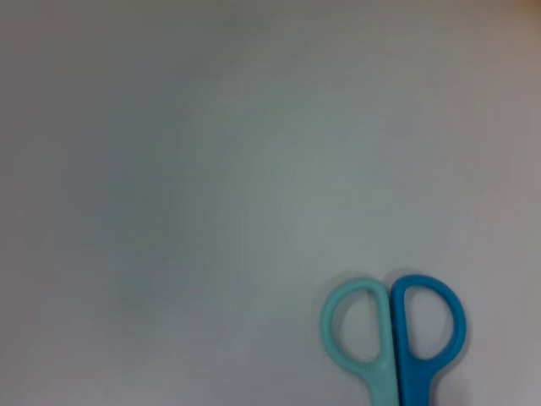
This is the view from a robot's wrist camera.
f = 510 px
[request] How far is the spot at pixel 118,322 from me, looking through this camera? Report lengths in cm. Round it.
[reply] 19 cm.
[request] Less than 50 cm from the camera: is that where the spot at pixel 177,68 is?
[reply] Yes.
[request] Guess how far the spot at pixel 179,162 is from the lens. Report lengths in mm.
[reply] 204 mm.
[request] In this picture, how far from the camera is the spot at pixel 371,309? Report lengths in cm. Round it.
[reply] 19 cm.
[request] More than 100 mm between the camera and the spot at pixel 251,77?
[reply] Yes.
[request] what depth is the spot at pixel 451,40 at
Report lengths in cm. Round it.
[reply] 21 cm.
